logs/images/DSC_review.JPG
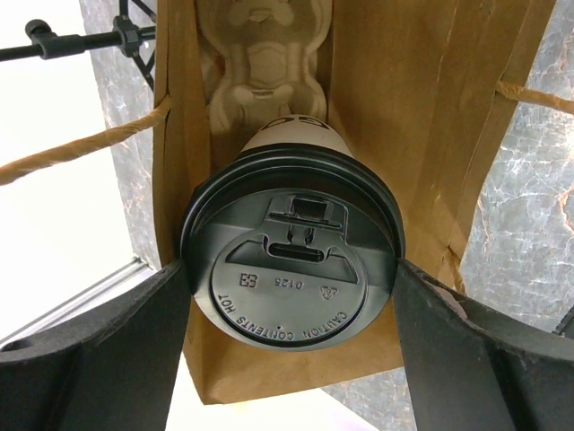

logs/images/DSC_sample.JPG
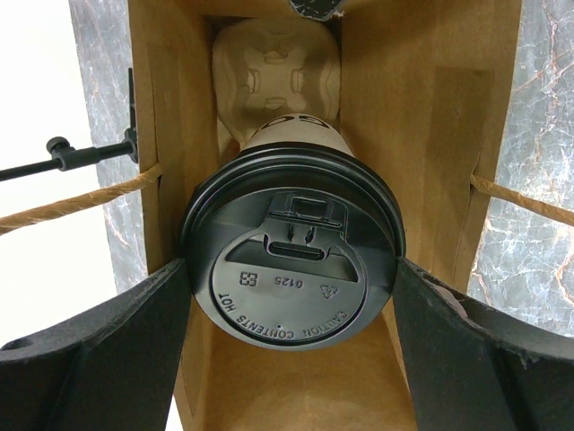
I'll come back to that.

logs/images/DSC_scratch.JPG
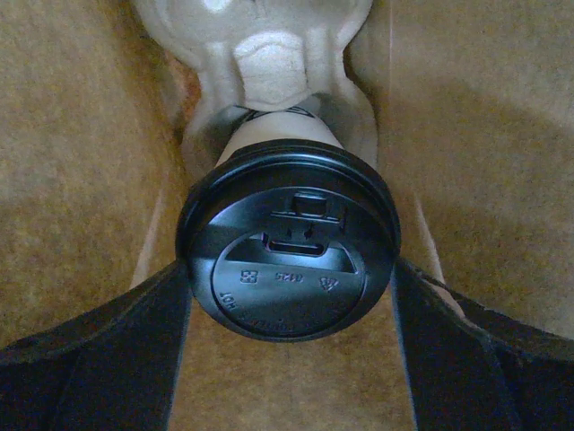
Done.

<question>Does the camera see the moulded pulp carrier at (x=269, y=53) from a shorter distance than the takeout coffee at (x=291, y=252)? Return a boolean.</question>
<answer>false</answer>
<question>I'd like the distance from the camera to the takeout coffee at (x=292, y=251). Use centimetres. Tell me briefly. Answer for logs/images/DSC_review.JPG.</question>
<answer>14 centimeters from the camera.</answer>
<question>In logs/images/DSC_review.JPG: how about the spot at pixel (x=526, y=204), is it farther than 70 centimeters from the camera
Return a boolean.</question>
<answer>false</answer>
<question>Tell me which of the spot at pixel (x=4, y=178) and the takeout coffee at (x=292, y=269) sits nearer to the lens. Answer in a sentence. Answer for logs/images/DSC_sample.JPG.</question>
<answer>The takeout coffee at (x=292, y=269) is nearer the lens.</answer>
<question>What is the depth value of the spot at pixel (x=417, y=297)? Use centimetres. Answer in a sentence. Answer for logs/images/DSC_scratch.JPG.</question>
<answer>The camera is 9 centimeters from the spot at pixel (x=417, y=297).</answer>
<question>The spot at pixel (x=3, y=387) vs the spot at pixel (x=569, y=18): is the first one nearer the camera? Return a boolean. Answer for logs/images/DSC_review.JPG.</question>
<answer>true</answer>
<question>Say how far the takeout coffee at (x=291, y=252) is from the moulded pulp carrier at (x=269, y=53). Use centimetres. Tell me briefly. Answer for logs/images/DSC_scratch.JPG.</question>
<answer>About 12 centimeters.</answer>
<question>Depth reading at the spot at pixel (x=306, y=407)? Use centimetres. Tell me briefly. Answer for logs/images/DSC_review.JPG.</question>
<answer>Roughly 69 centimeters from the viewpoint.</answer>
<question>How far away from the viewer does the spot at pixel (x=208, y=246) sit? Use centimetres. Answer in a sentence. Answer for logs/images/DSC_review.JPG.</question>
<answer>It's about 14 centimeters away.</answer>
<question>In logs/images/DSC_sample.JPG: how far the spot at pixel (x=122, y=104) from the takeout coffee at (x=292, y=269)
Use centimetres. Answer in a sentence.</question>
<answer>My estimate is 51 centimeters.</answer>
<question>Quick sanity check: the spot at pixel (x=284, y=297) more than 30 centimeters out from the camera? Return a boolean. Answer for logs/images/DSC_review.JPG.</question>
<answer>false</answer>
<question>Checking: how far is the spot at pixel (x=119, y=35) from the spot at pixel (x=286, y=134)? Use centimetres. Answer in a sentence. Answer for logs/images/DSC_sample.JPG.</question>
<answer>It comes to 46 centimeters.</answer>
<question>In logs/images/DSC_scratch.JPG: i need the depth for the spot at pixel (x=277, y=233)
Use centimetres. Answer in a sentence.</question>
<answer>The camera is 13 centimeters from the spot at pixel (x=277, y=233).</answer>
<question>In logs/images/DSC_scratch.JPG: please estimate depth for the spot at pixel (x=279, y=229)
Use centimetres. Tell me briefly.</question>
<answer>Estimated at 13 centimeters.</answer>
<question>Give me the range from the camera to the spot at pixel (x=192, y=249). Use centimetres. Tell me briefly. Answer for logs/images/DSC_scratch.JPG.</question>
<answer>Approximately 12 centimeters.</answer>
